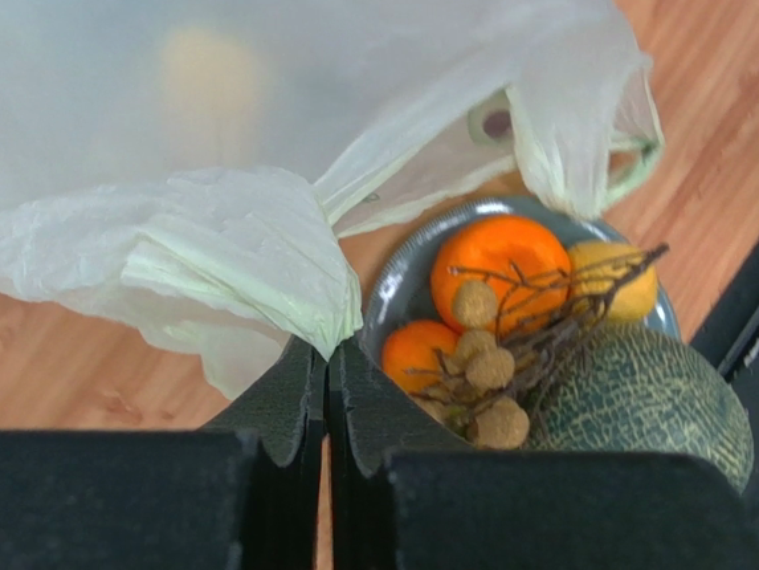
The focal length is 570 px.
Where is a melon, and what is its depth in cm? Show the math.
Location: (639, 398)
Opposite edges: (557, 381), (748, 419)
Size in the image = √((748 - 557)² + (419 - 381)²) = 195 px
True size ≈ 9.5 cm
Depth = focal length · true size / size in the image = 570 · 9.5 / 195 = 27.8 cm
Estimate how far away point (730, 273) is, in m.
0.414
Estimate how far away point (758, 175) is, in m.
0.426
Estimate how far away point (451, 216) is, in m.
0.384
